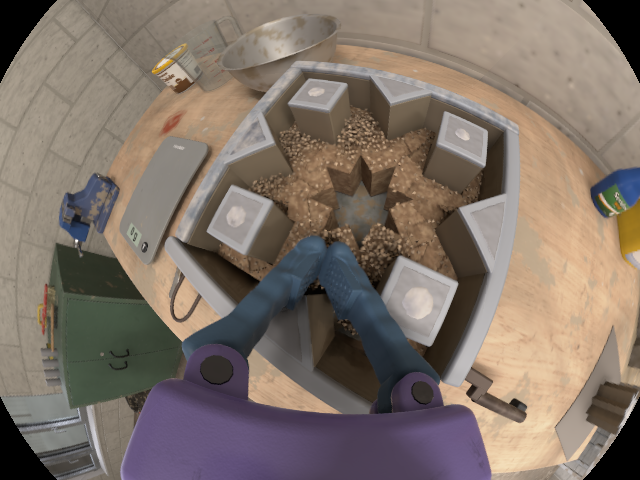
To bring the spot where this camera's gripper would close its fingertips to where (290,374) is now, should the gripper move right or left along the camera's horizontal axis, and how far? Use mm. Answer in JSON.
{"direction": "left", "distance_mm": 19}

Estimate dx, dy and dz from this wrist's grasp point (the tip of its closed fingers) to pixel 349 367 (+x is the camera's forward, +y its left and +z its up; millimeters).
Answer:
(3, -20, -83)

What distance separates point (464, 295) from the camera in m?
0.12

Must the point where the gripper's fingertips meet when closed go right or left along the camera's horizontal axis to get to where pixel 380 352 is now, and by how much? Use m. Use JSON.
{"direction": "right", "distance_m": 0.023}

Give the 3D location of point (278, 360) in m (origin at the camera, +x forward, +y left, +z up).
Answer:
(0.110, 0.024, -0.070)

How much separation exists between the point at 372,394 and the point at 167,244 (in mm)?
190

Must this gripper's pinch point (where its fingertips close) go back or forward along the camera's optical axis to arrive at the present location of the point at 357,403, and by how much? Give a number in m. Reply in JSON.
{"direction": "back", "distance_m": 0.040}

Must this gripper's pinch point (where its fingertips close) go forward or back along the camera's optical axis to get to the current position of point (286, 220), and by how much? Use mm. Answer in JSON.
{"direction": "forward", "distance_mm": 30}

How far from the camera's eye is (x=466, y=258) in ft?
0.40

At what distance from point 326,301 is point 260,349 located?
80mm

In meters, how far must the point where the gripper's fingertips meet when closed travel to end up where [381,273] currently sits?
0.04

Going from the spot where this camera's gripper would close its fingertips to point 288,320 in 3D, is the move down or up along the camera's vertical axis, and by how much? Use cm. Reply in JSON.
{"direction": "down", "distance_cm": 3.4}

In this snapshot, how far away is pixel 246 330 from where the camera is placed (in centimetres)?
6.4

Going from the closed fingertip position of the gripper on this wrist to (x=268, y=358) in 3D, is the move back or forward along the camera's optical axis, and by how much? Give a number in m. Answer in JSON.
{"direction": "back", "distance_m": 0.024}

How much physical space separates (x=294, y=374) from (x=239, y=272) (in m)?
0.12

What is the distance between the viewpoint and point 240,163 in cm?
15.8

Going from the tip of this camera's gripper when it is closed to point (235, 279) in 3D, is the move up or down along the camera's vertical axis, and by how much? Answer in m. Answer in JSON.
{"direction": "down", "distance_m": 0.022}

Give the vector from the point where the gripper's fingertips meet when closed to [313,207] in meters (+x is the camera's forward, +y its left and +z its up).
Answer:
(0.045, 0.007, 0.038)

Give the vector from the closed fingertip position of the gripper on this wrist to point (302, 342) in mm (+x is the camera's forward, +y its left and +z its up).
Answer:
(-25, 11, -46)

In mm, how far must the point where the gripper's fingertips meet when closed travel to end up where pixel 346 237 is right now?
36
